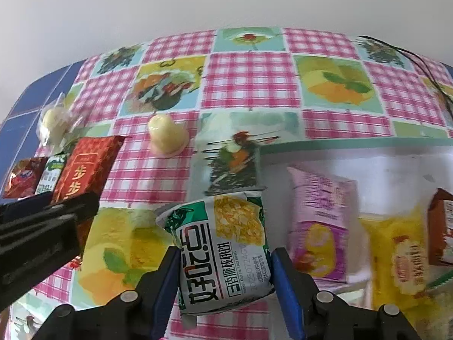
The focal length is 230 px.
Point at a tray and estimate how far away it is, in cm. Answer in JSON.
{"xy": [371, 151], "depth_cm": 20.9}
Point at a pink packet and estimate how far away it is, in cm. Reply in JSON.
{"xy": [324, 223], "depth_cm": 15.6}
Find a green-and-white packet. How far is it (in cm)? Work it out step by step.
Pixel: (224, 257)
Opposite edges: (209, 197), (228, 309)
Apparent size = √((228 − 209)² + (309 − 197)²) = 114 px
Actual size ≈ 5.9 cm
Depth = focal length × actual size / apparent size = 230 × 5.9 / 114 = 11.9 cm
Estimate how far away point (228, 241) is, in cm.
11.5
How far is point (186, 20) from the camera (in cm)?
34.5
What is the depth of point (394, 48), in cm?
29.6
